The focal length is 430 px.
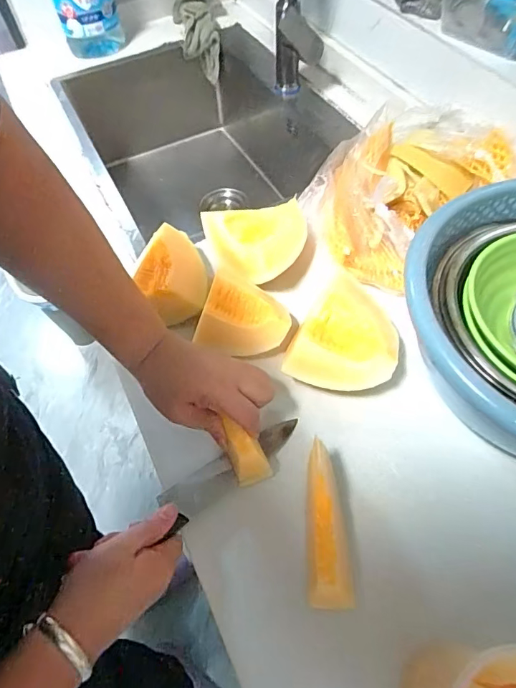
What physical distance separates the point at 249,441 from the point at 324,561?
11.8cm

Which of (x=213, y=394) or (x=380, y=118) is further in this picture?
(x=380, y=118)

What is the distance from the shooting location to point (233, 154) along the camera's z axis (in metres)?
1.085

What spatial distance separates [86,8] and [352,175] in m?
0.702

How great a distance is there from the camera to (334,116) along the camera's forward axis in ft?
2.562

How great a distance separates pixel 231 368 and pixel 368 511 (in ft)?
0.621

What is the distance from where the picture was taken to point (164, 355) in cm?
40.2

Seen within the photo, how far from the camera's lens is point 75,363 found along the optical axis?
4.819ft

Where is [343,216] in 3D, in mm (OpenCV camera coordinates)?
(113, -168, 565)

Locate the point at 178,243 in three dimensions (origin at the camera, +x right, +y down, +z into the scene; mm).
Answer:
(-101, -127, 538)

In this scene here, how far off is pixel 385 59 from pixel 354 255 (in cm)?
42.8

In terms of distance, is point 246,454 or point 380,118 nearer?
point 246,454

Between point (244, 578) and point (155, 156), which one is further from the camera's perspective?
point (155, 156)

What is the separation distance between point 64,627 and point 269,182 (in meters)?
0.942

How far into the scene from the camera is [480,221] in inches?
18.98

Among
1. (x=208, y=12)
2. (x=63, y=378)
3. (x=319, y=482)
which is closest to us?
(x=319, y=482)

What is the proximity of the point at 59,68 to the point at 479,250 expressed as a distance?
1.056 metres

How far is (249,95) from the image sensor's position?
1.038 meters

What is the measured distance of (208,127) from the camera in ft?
3.617

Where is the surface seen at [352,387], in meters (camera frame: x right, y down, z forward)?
(0.099, 0.045, 0.445)

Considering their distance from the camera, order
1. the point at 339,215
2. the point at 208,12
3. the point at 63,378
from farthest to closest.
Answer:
the point at 63,378, the point at 208,12, the point at 339,215

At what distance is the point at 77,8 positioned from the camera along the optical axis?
33.23 inches

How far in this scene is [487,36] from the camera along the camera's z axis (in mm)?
568
